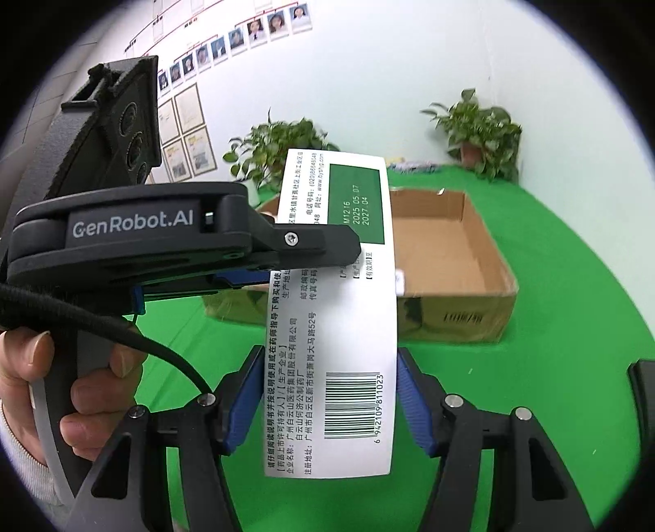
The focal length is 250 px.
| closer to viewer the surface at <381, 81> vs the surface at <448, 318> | surface at <448, 318> |
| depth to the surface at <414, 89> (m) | 1.01 |
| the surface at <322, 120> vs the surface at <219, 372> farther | surface at <322, 120> |
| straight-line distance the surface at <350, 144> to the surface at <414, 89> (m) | 0.49 |
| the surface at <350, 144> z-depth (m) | 1.27 |
